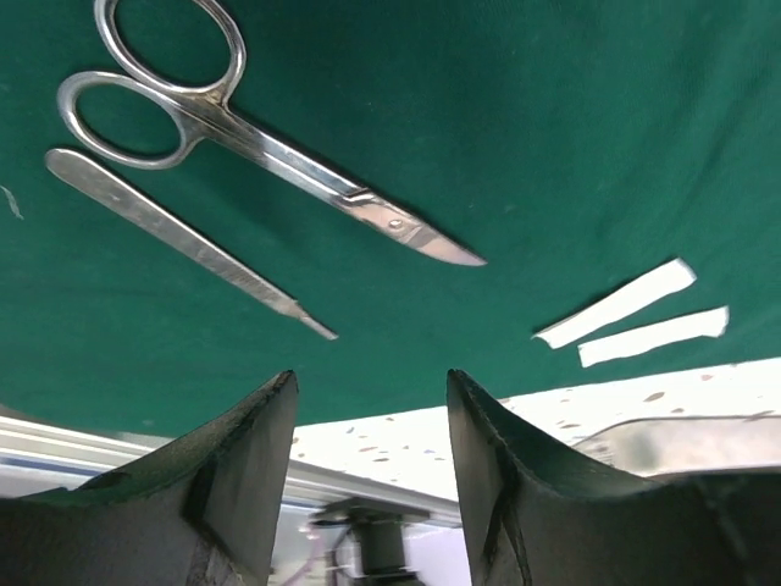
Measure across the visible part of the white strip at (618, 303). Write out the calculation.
True size ≈ 7.1 cm
Edges: (545, 340), (689, 268)
Apparent size = sqrt((689 - 545)^2 + (340 - 268)^2) = 161 px
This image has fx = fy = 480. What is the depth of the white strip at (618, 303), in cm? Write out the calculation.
Depth = focal length * true size / apparent size = 480 * 7.1 / 161 = 21.2 cm
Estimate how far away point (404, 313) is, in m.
0.203
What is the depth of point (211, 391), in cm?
24.3
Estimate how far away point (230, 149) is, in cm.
12.2
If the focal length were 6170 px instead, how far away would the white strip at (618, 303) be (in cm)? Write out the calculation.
Depth = focal length * true size / apparent size = 6170 * 7.1 / 161 = 272.1 cm
